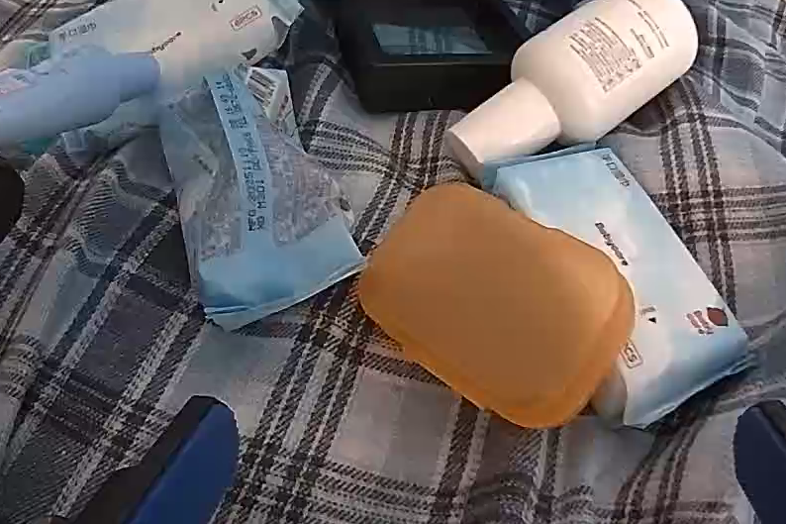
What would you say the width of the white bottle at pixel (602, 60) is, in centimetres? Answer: 3.7
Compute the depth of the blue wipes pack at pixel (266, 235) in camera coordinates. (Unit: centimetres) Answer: 13.6
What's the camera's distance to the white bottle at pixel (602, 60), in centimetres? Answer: 17.7
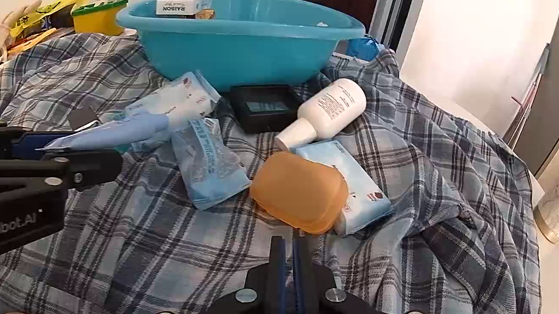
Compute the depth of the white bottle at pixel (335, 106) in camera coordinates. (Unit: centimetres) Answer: 21.3
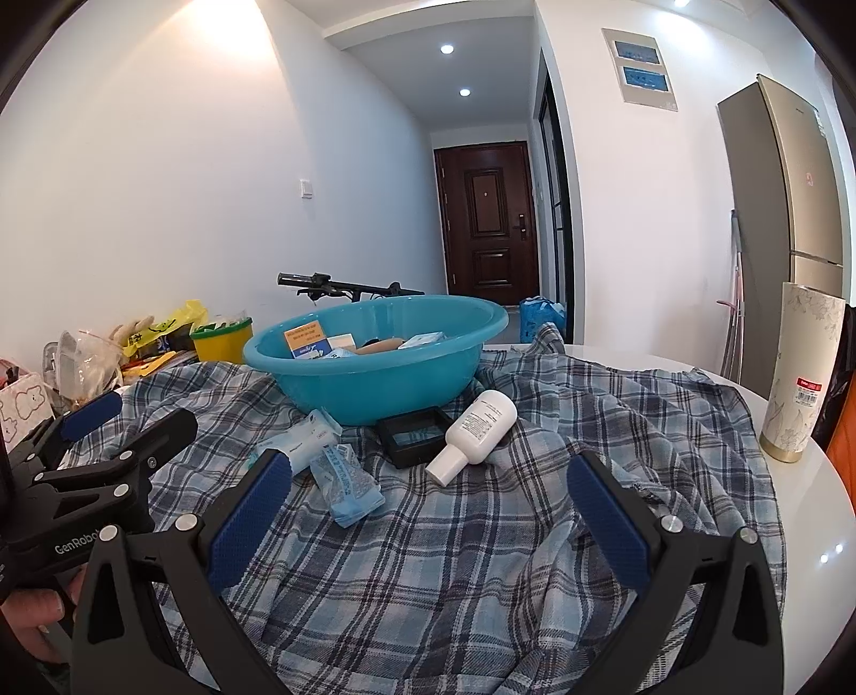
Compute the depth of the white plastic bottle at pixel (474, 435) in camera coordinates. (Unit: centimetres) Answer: 25.0
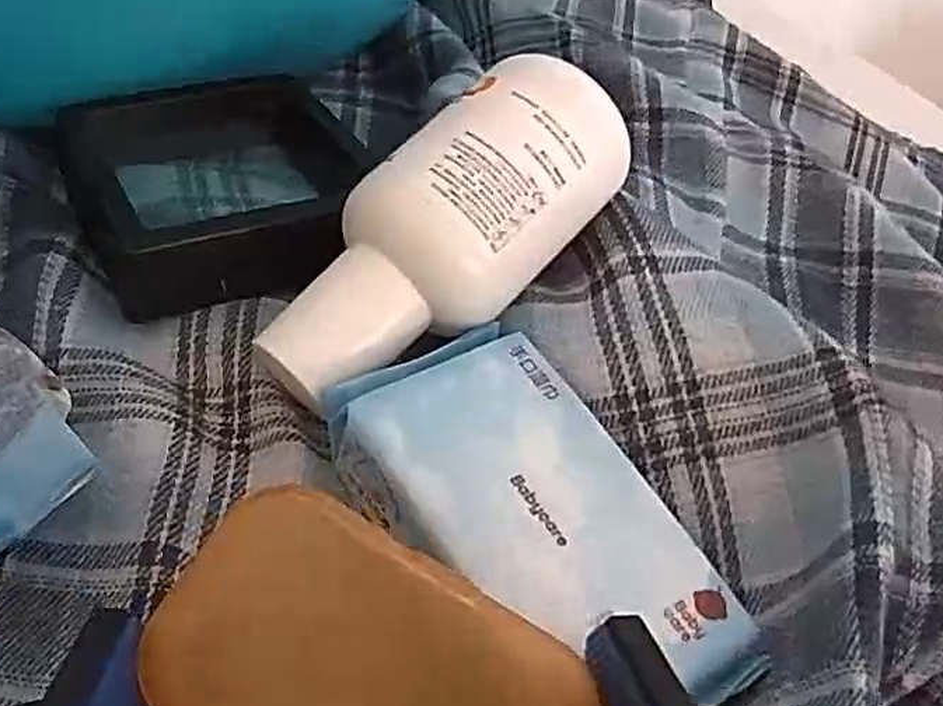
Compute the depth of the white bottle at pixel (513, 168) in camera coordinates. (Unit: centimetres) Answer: 16.1
